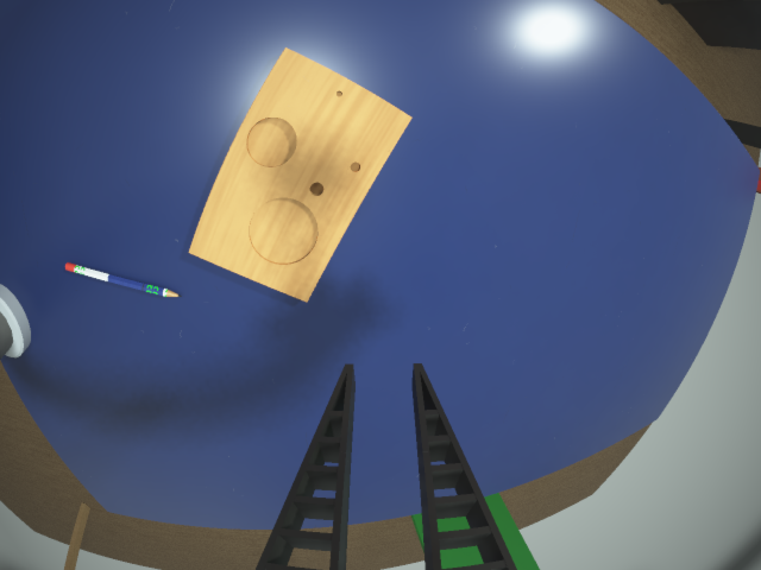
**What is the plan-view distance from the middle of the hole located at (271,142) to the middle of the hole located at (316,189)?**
4.8 centimeters.

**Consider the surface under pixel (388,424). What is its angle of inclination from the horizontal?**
0°.

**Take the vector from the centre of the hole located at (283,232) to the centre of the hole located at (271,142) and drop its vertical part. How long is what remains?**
6.8 centimeters.

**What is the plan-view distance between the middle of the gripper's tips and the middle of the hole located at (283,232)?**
5.1 centimeters.

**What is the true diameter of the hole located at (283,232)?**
5.3 centimeters.

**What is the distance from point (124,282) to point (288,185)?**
17.0 centimeters.

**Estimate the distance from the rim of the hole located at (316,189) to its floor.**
0.8 centimeters.

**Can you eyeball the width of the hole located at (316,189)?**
1.0 centimeters.

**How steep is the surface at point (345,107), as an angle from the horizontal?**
0°.

